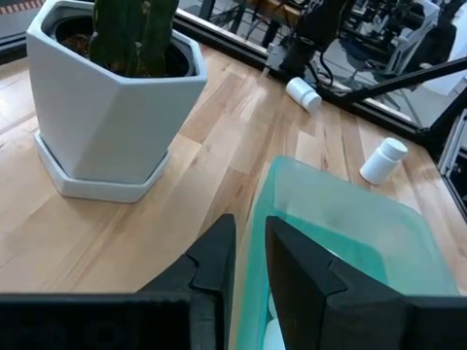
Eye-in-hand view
Depth estimate for the white cap at <394, 150>, please. Report lengths in inches. Tell me briefly.
In this image, the depth of the white cap at <394, 150> is roughly 18.4 inches.
quick check: the white cap at <394, 150> left or right of the tool tip
Tell me briefly.
The white cap at <394, 150> is positioned to the gripper's right.
